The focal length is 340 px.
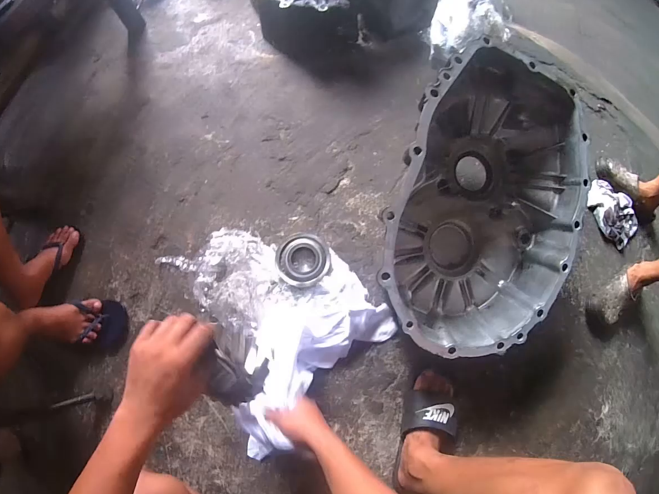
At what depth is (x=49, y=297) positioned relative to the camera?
2.123 ft

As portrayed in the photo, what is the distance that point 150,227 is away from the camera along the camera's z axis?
710 mm

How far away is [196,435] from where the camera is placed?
0.613m

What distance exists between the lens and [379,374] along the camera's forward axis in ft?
2.164

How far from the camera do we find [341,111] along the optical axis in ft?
2.592

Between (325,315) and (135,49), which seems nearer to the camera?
(325,315)

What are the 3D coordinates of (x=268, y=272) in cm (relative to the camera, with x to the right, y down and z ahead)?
(-12.0, 5.0, 67.3)

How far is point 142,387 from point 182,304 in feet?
1.314

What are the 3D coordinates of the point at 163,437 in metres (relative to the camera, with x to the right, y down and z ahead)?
(-0.357, 0.420, 0.607)

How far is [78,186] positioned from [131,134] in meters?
0.204

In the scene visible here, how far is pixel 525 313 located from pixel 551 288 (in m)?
0.066

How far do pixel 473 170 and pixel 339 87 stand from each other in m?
0.382

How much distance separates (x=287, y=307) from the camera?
2.162 ft

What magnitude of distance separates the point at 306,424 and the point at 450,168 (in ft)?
1.766

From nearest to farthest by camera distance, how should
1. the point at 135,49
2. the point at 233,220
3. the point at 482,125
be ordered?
1. the point at 482,125
2. the point at 233,220
3. the point at 135,49

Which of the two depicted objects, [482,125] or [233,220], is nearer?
[482,125]

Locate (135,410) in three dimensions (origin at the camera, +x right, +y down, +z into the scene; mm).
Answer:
(-199, 169, 286)

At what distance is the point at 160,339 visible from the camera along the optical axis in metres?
0.321

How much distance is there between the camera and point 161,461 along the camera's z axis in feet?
1.940

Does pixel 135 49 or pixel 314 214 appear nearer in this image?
pixel 314 214

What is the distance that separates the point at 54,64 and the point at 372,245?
1304mm

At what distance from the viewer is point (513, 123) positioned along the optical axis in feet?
1.891

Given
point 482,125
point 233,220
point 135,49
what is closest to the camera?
point 482,125
